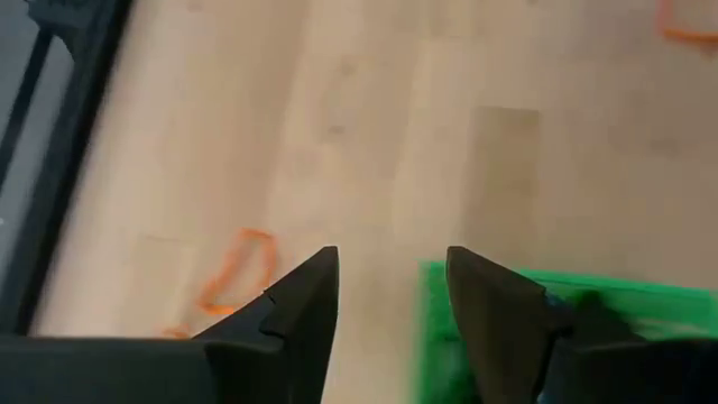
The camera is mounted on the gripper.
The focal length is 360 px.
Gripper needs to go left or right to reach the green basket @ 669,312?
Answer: right
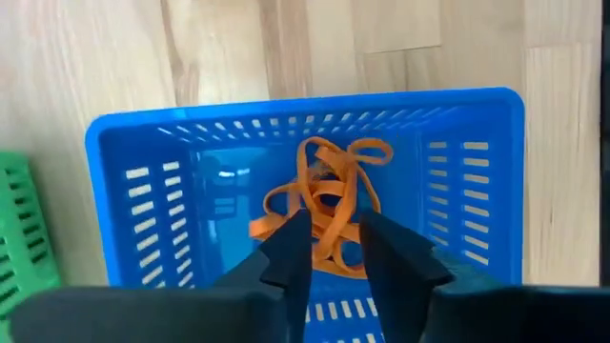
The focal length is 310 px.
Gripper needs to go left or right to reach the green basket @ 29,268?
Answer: left
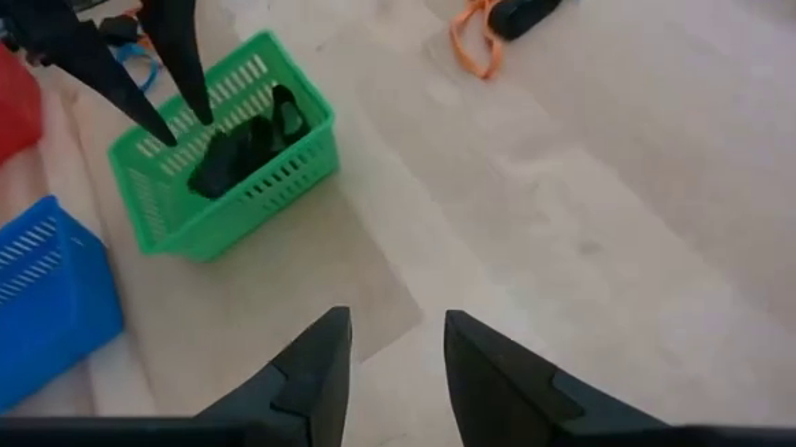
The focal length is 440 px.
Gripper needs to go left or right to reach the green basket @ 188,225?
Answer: left
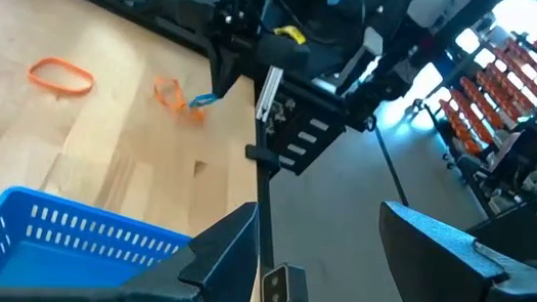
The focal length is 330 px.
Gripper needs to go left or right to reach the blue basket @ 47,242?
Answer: left
